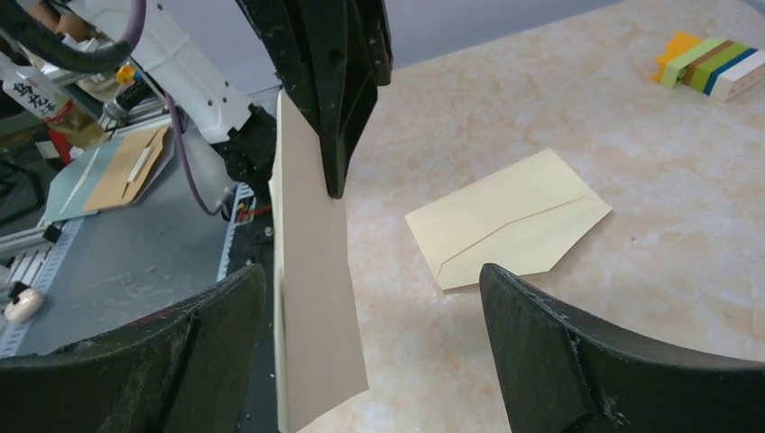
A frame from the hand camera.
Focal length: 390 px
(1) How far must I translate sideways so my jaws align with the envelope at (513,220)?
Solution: 166 millimeters right
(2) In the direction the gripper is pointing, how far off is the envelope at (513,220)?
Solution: 228 millimeters
